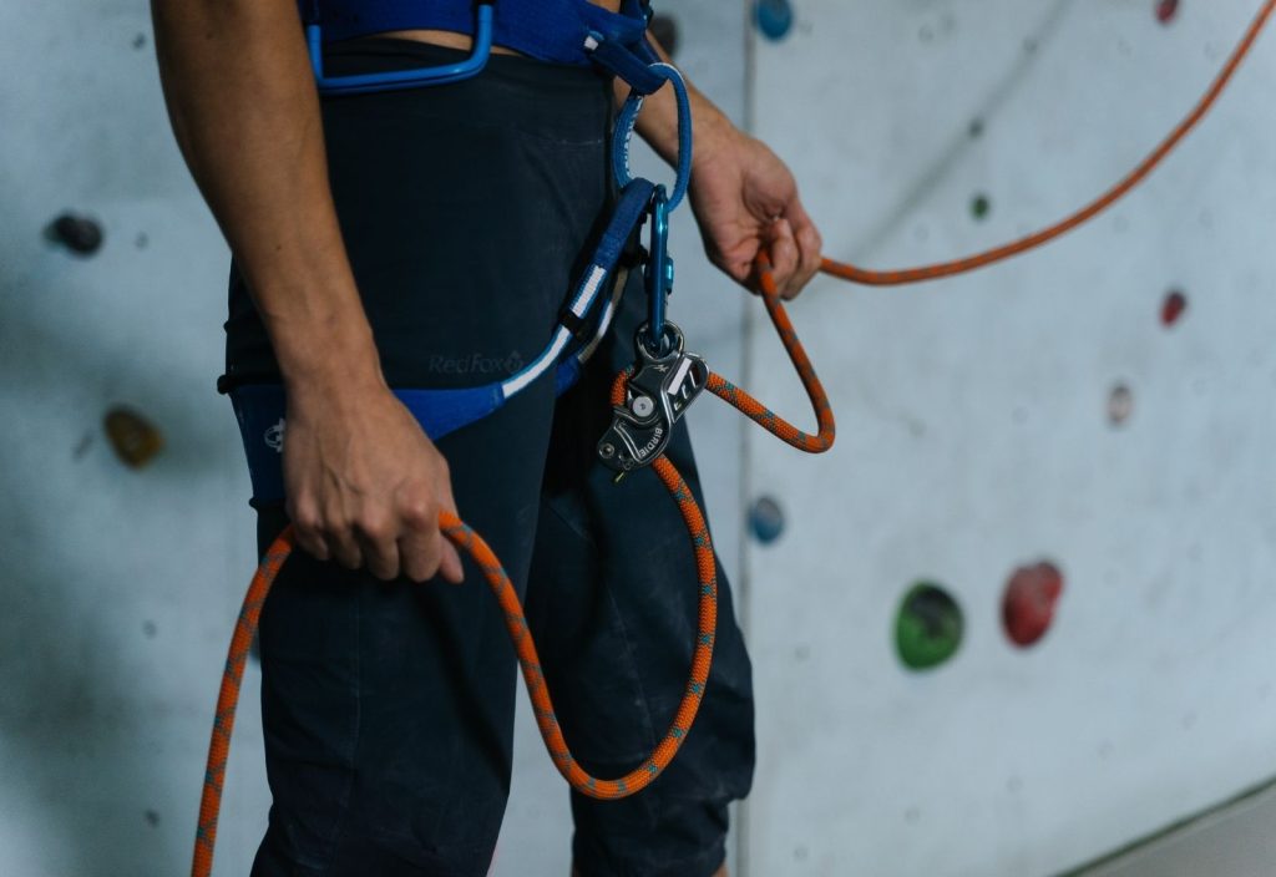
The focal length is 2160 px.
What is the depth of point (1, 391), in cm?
170.4
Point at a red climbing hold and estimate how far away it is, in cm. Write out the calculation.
Location: (1031, 602)
Edge pixels: (1016, 644), (1046, 562)
Apparent size = sqrt((1046 - 1016)^2 + (644 - 562)^2) = 87 px
Real size: about 10.0 cm
Depth = focal length * real size / apparent size = 2160 * 10.0 / 87 = 248.3 cm
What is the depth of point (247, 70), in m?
1.23
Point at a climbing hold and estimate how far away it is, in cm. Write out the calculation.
Location: (927, 625)
Edge pixels: (921, 669), (933, 583)
Apparent size = sqrt((933 - 921)^2 + (669 - 583)^2) = 87 px
Real size: about 9.6 cm
Depth = focal length * real size / apparent size = 2160 * 9.6 / 87 = 238.3 cm
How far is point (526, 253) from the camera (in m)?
1.33
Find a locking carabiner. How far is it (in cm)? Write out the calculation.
Location: (657, 272)
Edge pixels: (656, 354), (659, 186)
Apparent size = sqrt((659 - 656)^2 + (354 - 186)^2) = 168 px
Real size: about 11.0 cm
Depth = focal length * real size / apparent size = 2160 * 11.0 / 168 = 141.4 cm
